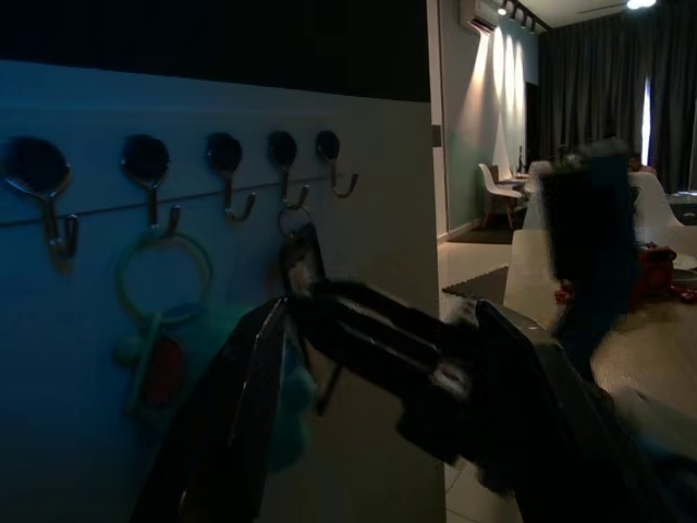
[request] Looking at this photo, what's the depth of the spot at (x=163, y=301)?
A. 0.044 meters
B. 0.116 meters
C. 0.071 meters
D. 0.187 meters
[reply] D
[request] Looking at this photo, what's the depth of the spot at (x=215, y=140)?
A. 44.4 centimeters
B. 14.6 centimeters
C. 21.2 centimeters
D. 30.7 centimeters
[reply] C
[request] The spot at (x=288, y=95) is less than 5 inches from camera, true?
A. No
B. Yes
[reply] A
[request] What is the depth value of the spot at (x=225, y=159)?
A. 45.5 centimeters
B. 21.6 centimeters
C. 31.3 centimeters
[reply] B
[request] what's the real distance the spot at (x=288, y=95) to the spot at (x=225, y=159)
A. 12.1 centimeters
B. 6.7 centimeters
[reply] B
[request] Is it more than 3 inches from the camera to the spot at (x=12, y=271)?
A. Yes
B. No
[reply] A
